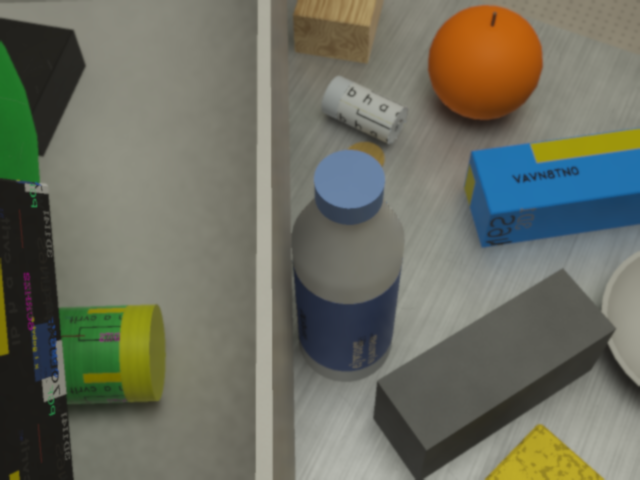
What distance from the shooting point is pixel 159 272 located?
55.0 cm

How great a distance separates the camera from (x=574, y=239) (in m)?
0.561

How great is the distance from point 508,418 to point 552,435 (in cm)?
3.7

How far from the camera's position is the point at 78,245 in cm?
56.0

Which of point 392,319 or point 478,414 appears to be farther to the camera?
point 392,319

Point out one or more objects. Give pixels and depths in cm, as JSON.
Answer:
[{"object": "bottle", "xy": [347, 269], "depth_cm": 41.4}]

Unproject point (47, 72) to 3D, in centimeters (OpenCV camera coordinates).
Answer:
(-17.1, -10.5, 58.3)

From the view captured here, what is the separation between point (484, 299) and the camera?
541 mm

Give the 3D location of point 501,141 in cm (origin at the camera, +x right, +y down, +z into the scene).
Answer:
(11.7, -6.4, 60.0)

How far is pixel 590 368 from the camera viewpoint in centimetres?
51.2

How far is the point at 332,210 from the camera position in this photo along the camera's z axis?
0.390 m

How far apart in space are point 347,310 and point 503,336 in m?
0.087

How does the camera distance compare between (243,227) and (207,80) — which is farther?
(207,80)

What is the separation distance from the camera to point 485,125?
0.607 m

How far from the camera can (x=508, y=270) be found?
21.68 inches

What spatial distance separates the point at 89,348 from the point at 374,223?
0.167 metres

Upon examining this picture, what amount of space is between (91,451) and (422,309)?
0.656 feet
